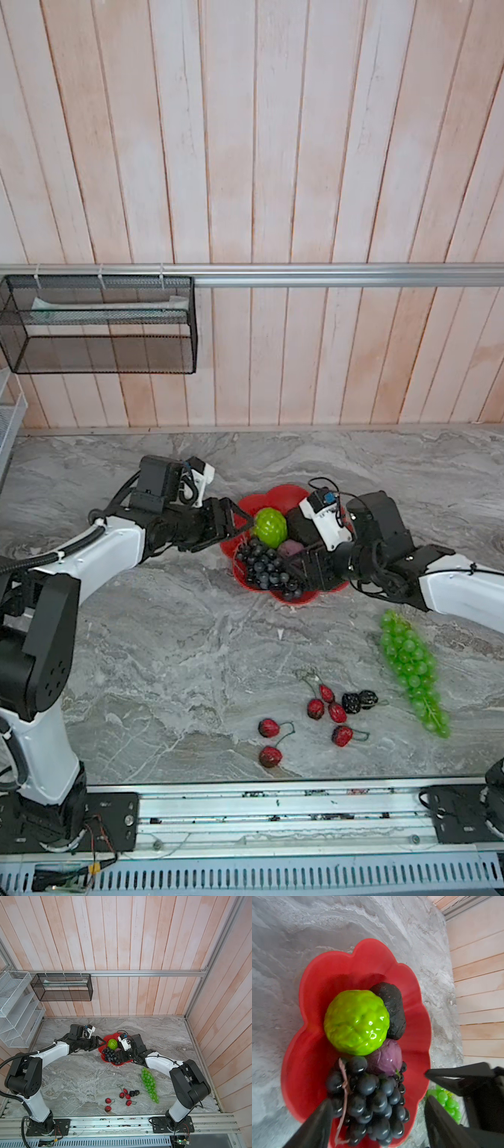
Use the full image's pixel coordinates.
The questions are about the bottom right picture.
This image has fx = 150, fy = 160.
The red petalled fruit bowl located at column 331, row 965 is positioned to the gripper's left.
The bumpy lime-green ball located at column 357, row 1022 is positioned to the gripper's left.
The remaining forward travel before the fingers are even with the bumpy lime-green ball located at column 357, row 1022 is 0.065 m.
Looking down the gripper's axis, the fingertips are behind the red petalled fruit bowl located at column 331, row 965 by 0.096 m.
